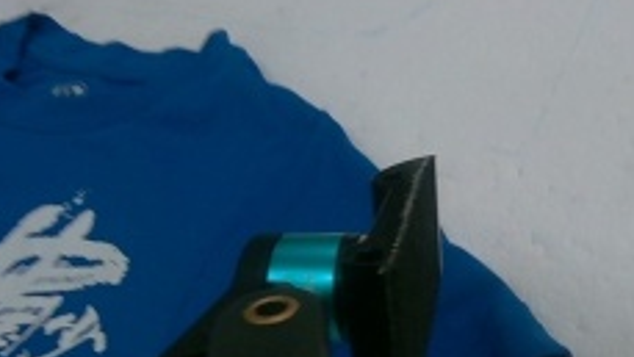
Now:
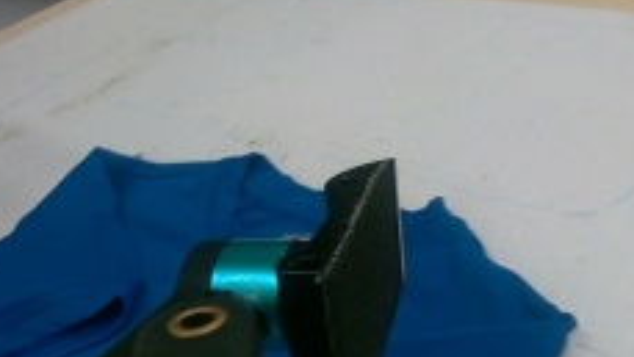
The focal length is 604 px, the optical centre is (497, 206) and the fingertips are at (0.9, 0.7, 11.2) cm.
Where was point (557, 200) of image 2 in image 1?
[352, 23]
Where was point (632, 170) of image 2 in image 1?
out of view
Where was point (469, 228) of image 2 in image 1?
[250, 57]
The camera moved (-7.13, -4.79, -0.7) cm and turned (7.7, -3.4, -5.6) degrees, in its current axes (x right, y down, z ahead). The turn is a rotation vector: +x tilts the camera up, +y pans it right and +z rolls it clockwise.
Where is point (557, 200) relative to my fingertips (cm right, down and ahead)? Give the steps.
Match in image 1: (352, 23)
Lens distortion: small
Without the rotation = (352, 23) rotated by (-7.7, 3.4, 5.6) degrees = (407, 99)
Disparity in x = 407 - 557 = -150 px
Pixels from centre = 407 - 497 = -90 px
Depth = (focal length * move right - pixels from centre * move ahead) / disparity = (604 * (-7.13) - (-90) * (-0.7)) / (-150) = (-4306.52 - 63) / (-150) = -4369.52 / (-150) = 29.1 cm
Right of the camera = (x - centre x) * depth / focal length = (557 - 497) * 29.1 / 604 = 2.9 cm
Down from the camera = (y - centre y) * depth / focal length = (200 - 206) * 29.1 / 604 = -0.3 cm
Offset = (right, down, depth) - fingertips = (2.9, -0.3, 29.1) - (0.9, 0.7, 11.2) = (2.0, -1.0, 17.9) cm
Would closing now pinch that exact spot? no
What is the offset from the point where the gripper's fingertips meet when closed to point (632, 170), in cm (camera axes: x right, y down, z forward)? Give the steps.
Match in image 1: out of view, so can't triangulate
Depth ~ 30.0 cm
Right of the camera = (x - centre x) * depth / focal length = (632 - 497) * 30.0 / 604 = 6.7 cm
Down from the camera = (y - centre y) * depth / focal length = (170 - 206) * 30.0 / 604 = -1.8 cm
Offset = (right, down, depth) - fingertips = (6.7, -1.8, 30.0) - (0.9, 0.7, 11.2) = (5.8, -2.5, 18.8) cm
Would closing now pinch that exact spot? no
